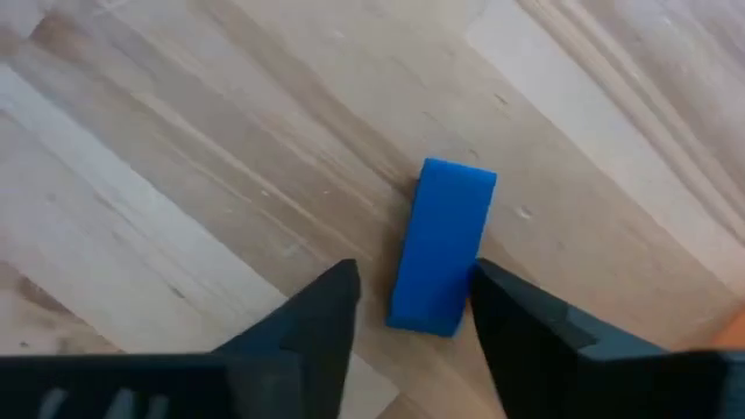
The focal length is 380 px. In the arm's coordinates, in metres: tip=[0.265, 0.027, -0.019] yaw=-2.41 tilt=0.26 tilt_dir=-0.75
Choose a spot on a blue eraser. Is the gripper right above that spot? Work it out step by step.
Blue eraser: at (445, 234)
Spot straight below the gripper: (416, 274)
Offset right in the picture ≈ 0.006 m
Offset up in the picture ≈ 0.014 m
Picture right, in the arm's axes = (cos(yaw), sin(yaw)) = (cos(-2.41), sin(-2.41)) = (-0.744, -0.668)
Picture up, in the arm's axes = (-sin(yaw), cos(yaw)) = (0.668, -0.744)
Move = offset right · picture right + offset up · picture up = 0.006 · (-0.744, -0.668) + 0.014 · (0.668, -0.744) = (0.005, -0.014) m
New position = tip + move = (0.265, 0.027) + (0.005, -0.014) = (0.270, 0.013) m
Distance to move = √(0.005² + (-0.014)²) = 0.015 m
Lined up (within 0.02 m)? 0.015 < 0.02, so yes
